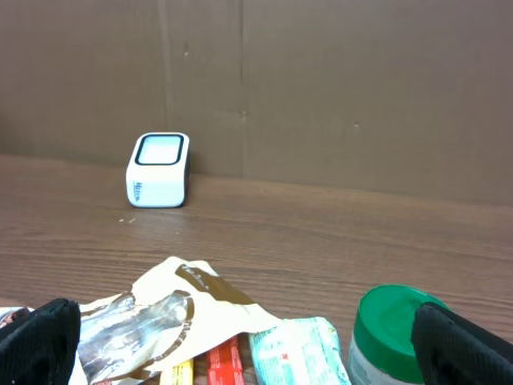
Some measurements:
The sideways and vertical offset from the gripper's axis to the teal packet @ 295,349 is four centimetres to the right and sixteen centimetres down.
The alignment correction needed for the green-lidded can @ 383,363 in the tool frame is nine centimetres to the right and twelve centimetres down.
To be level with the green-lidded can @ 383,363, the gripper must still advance eight centimetres.
